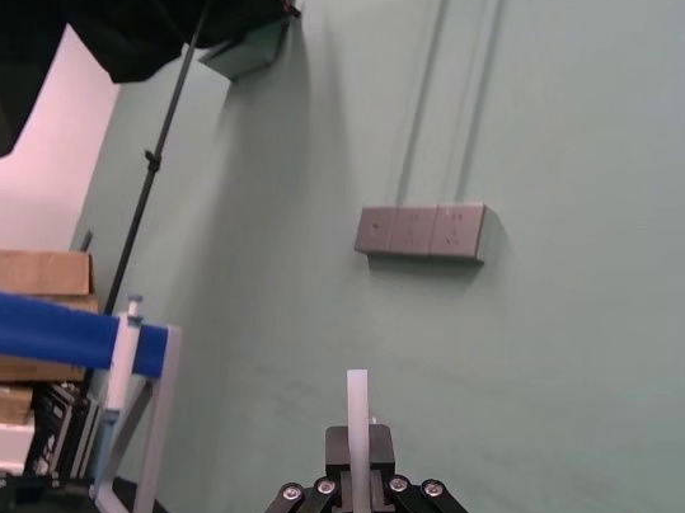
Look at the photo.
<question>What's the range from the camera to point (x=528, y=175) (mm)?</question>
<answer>791 mm</answer>
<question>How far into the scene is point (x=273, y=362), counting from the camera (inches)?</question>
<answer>43.1 in</answer>
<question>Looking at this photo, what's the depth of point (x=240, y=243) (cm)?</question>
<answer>132.3 cm</answer>
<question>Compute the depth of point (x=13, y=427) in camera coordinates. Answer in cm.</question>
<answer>148.8 cm</answer>
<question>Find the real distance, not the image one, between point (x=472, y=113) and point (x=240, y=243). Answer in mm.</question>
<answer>691 mm</answer>
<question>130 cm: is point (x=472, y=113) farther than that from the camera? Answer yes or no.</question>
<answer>No</answer>
